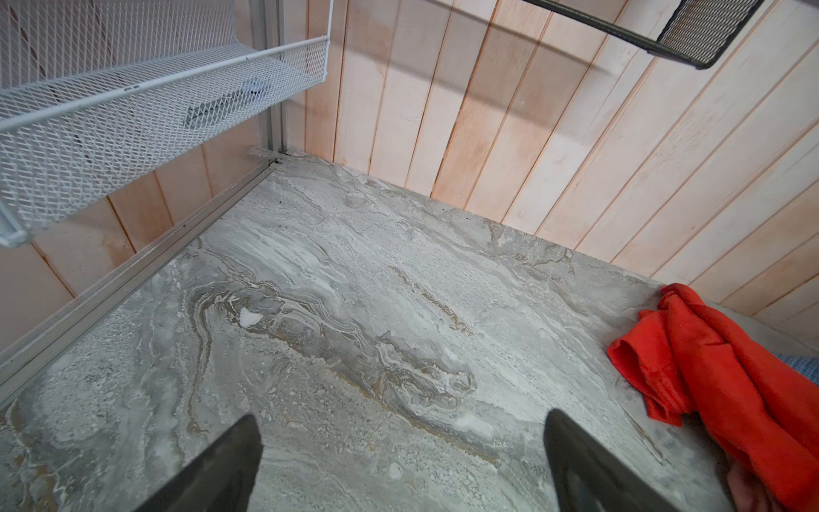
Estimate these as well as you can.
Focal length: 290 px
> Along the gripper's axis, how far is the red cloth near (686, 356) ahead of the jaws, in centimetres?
17.3 centimetres
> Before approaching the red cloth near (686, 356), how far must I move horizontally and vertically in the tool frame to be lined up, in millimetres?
316 millimetres to the right; 139 millimetres down
